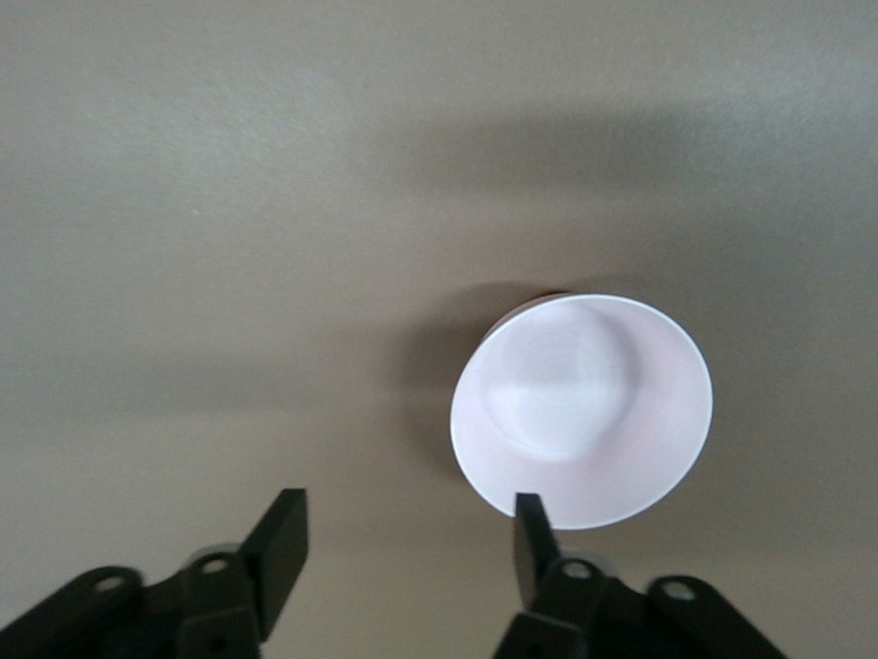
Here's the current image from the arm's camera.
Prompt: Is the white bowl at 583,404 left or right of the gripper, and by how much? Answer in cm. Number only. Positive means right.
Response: 8.6

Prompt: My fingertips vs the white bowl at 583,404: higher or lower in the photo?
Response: Lower

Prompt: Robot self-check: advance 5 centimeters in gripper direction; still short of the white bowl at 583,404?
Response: Yes

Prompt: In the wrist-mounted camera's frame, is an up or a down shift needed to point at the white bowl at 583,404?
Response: up

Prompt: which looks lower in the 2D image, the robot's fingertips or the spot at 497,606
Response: The spot at 497,606

